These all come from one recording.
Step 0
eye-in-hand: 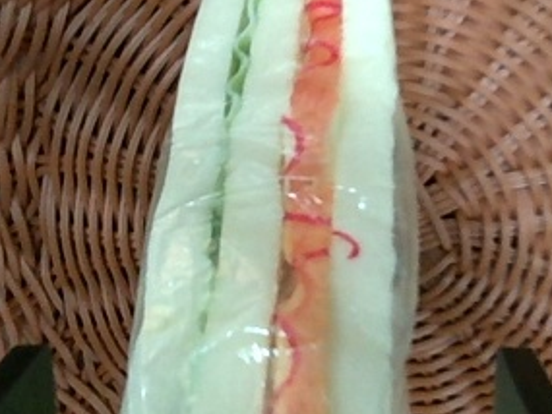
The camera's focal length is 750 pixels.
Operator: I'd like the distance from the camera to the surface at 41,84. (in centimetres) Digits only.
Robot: 22.9
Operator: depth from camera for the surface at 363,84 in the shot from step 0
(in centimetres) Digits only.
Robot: 16.1
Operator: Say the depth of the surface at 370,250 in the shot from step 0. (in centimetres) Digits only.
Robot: 14.6
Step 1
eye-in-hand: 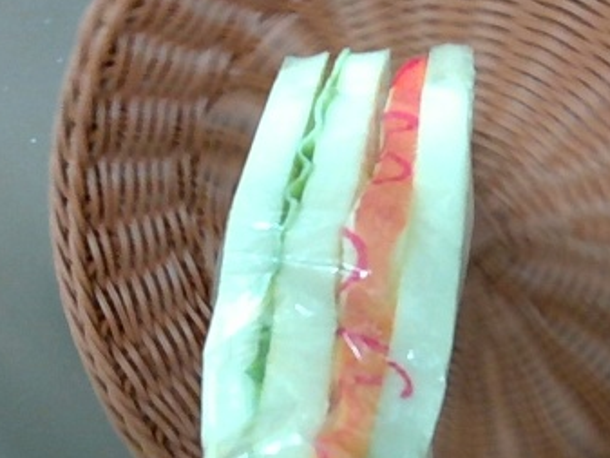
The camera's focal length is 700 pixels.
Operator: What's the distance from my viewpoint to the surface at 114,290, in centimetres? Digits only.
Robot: 27.9
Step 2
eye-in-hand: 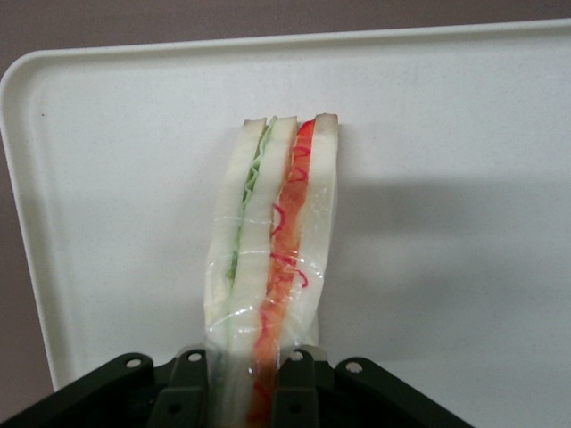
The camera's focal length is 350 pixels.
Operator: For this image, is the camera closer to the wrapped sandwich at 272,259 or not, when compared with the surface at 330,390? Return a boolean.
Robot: False
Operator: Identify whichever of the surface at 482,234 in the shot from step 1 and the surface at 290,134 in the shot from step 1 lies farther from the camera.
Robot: surface at 482,234 in the shot from step 1
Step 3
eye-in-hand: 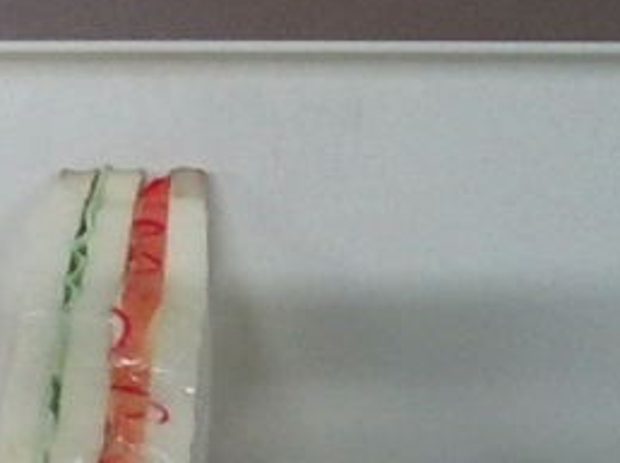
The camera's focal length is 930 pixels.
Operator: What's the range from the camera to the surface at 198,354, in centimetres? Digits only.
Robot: 23.5
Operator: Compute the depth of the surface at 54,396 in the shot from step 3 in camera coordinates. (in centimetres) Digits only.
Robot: 22.3
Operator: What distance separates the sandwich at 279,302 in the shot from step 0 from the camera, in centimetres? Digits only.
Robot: 14.0
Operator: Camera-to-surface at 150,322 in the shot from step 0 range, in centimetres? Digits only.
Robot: 14.5
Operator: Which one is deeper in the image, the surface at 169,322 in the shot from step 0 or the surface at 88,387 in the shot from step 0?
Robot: surface at 88,387 in the shot from step 0
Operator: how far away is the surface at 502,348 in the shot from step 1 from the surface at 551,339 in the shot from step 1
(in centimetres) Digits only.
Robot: 1.9
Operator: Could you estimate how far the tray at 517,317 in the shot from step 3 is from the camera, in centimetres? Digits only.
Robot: 30.5
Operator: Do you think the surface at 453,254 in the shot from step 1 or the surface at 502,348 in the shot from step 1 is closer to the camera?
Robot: surface at 453,254 in the shot from step 1
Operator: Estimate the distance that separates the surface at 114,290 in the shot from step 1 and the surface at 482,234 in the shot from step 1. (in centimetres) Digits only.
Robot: 14.3
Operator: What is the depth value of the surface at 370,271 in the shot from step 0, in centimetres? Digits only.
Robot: 14.5
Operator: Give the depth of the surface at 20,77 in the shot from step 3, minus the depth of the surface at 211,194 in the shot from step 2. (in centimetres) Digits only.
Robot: 7.4
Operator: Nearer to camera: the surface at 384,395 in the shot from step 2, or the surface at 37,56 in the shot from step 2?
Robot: surface at 384,395 in the shot from step 2
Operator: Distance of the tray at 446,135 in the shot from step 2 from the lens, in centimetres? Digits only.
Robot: 18.4
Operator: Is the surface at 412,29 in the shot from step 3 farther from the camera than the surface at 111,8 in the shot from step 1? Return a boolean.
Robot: True
